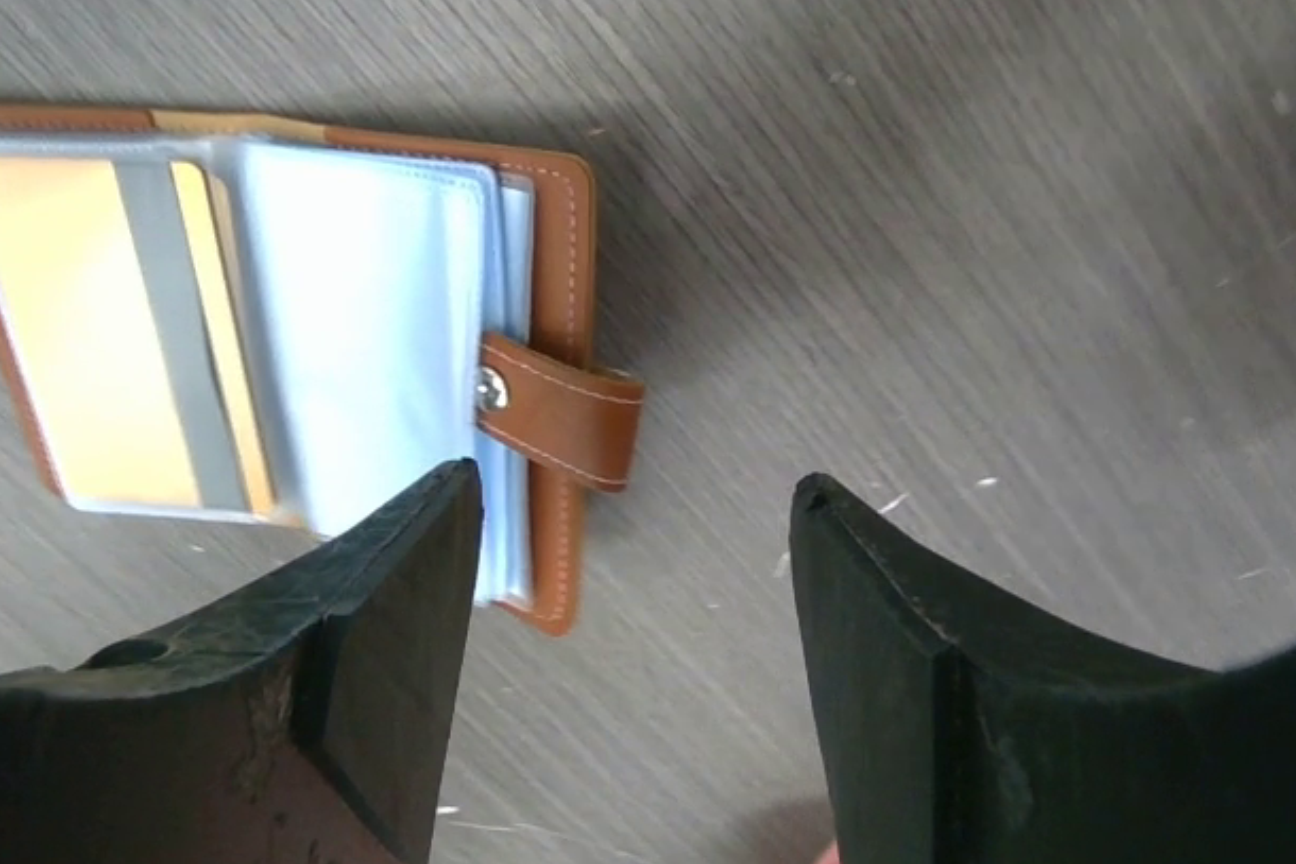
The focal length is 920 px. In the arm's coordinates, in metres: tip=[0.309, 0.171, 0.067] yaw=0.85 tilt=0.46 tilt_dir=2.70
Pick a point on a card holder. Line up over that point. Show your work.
Card holder: at (557, 408)
Spot straight below the gripper: (669, 354)
Offset right in the picture ~ -0.018 m
Offset up in the picture ~ 0.002 m
Picture right, in the arm's axes = (cos(yaw), sin(yaw)) = (cos(0.85), sin(0.85)) = (0.660, 0.751)
Picture up, in the arm's axes = (-sin(yaw), cos(yaw)) = (-0.751, 0.660)
Move = offset right * picture right + offset up * picture up = -0.018 * (0.660, 0.751) + 0.002 * (-0.751, 0.660) = (-0.013, -0.012) m
Goal = tip + move = (0.309, 0.171) + (-0.013, -0.012) = (0.296, 0.159) m
Length of the move = sqrt((-0.013)**2 + (-0.012)**2) = 0.018 m
Lined up already (within 0.02 m)? 0.018 < 0.02, so yes
